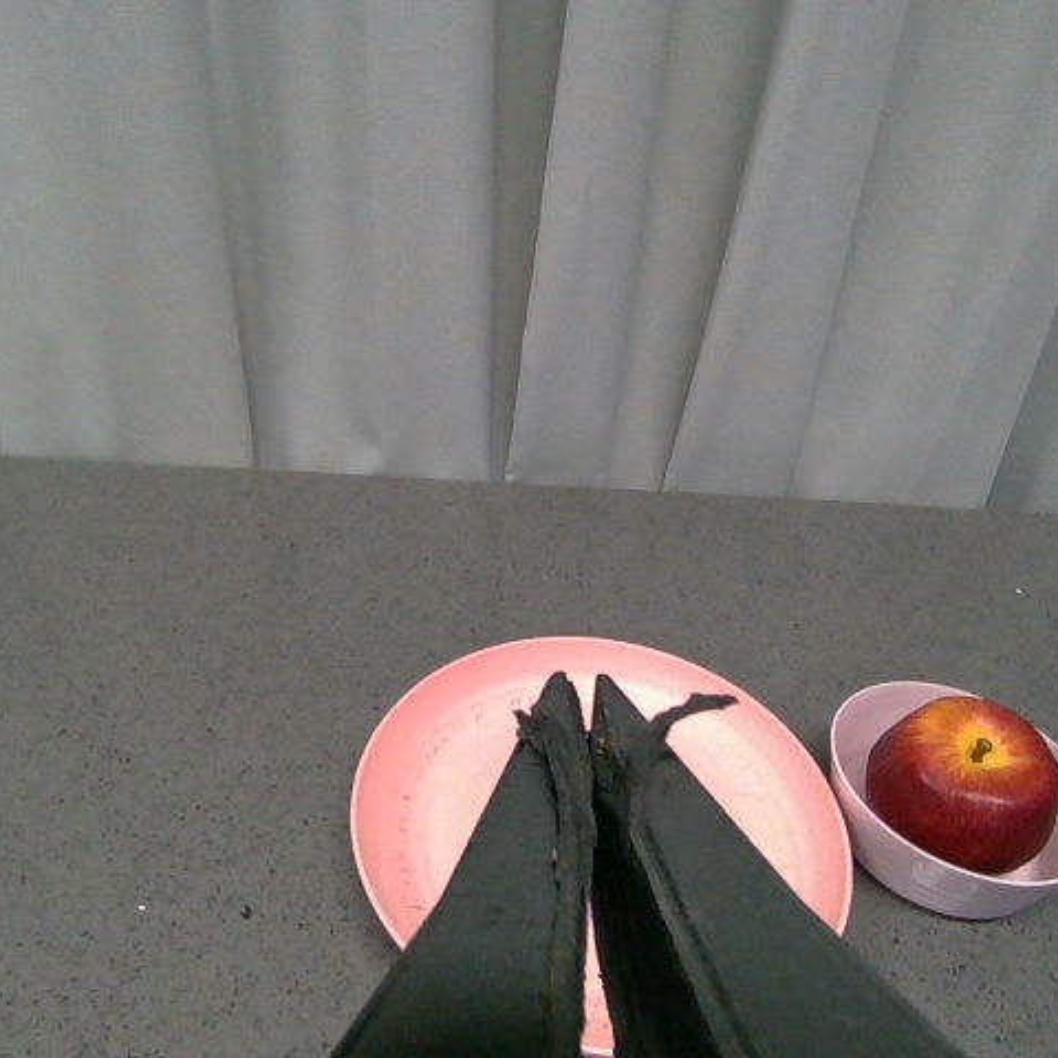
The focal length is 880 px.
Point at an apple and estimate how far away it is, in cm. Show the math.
Pixel: (964, 776)
Endpoints: (930, 852), (1003, 706)
Span in pixels = √((1003 - 930)² + (852 - 706)²) = 163 px
True span ≈ 7.6 cm
Distance from the camera = focal length × true span / span in pixels = 880 × 7.6 / 163 = 41.0 cm
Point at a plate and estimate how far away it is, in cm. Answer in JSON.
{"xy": [435, 754], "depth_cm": 45.0}
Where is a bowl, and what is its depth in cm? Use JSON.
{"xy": [924, 880], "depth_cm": 38.6}
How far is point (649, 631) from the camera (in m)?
0.56
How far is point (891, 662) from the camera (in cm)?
55.0
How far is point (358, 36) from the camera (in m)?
0.53
